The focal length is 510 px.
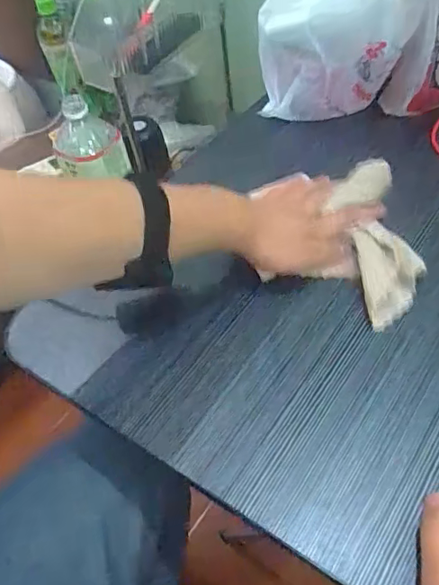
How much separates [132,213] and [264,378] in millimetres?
171

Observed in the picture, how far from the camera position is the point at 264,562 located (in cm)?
90.9

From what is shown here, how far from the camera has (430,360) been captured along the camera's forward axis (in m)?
0.42

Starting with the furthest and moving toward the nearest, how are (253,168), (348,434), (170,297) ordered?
(253,168) > (170,297) > (348,434)

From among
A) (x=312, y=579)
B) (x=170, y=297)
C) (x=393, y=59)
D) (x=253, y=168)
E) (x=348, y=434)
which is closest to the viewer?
(x=348, y=434)

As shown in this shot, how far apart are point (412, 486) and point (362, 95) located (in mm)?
469

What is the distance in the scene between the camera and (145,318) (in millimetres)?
478

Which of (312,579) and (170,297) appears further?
(312,579)

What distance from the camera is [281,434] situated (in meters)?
0.40

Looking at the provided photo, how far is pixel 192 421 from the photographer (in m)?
0.41

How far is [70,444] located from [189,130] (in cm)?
58.7

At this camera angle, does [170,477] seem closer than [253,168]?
Yes

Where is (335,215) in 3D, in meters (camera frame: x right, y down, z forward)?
(0.114, -0.075, 0.498)

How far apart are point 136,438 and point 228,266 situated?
18.5 cm

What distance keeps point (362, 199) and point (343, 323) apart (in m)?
0.14

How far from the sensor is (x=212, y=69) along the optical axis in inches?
35.09

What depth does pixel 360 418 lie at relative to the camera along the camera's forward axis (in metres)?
0.40

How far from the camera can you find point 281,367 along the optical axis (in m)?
0.43

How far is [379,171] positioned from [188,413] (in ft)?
0.99

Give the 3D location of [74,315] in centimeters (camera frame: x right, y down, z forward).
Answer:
(-13.4, 2.3, 48.6)

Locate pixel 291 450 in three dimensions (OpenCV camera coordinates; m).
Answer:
(0.056, 0.124, 0.386)

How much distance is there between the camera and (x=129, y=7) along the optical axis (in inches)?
34.76
